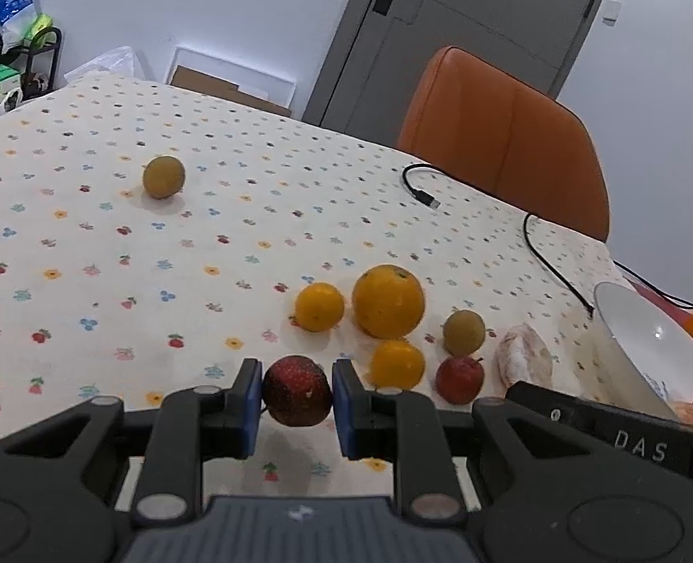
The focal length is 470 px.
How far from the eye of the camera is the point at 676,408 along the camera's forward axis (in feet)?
0.93

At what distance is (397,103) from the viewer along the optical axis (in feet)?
5.37

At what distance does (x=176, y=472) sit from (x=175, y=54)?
1711 mm

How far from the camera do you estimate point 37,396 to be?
0.439ft

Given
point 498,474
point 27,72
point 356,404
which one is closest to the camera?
point 498,474

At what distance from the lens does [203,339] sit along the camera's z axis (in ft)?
0.63

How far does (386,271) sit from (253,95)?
147.9 centimetres

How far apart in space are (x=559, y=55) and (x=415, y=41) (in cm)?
59.9

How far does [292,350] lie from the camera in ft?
0.69

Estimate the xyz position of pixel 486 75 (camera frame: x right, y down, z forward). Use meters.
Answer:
(0.219, -0.308, 0.637)

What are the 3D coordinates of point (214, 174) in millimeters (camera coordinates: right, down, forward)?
(-93, -77, 319)

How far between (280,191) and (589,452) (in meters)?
0.29

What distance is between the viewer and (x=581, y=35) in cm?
148.1

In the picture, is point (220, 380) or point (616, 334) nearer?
point (220, 380)

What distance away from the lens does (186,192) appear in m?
0.28

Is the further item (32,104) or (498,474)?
(32,104)

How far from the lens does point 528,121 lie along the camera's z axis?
70.4cm

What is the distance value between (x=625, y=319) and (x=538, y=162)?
0.42 meters

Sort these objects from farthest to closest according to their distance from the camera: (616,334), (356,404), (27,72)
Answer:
(27,72)
(616,334)
(356,404)

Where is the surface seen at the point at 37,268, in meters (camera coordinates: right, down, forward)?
(-0.138, -0.004, 0.177)

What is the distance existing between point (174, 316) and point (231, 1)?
5.173 ft

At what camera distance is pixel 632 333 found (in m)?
0.38

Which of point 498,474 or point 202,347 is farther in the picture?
point 202,347
